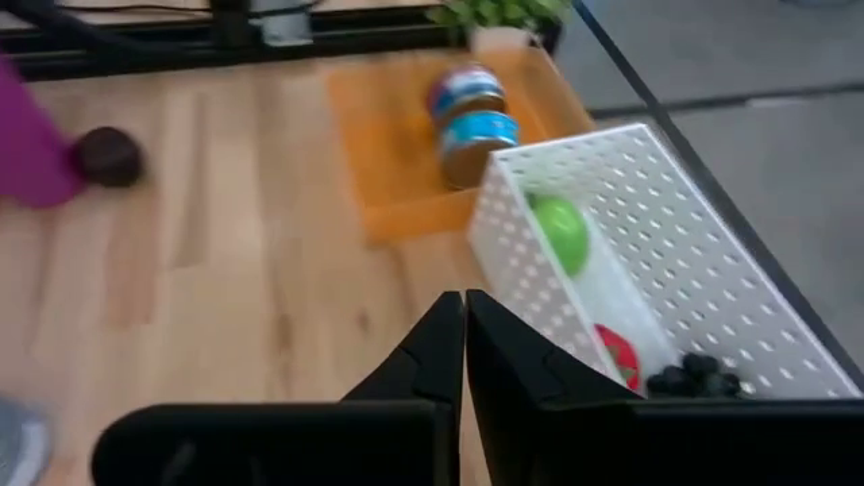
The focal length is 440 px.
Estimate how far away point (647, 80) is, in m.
2.012
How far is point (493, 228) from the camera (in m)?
0.368
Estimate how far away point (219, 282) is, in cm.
38.9
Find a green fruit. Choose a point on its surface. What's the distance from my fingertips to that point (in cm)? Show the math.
Where the fingertips would meet: pixel (472, 314), depth ≈ 10.9 cm
Green fruit: pixel (562, 232), depth ≈ 35.4 cm
Forward = object depth - fingertip depth = 35.4 - 10.9 = 24.5 cm
Right of the fingertips ≈ 9.6 cm
Down from the fingertips ≈ -2.4 cm
Total distance = √(forward² + right² + down²) = √(24.5² + 9.6² + (-2.4)²) = 26.4 cm
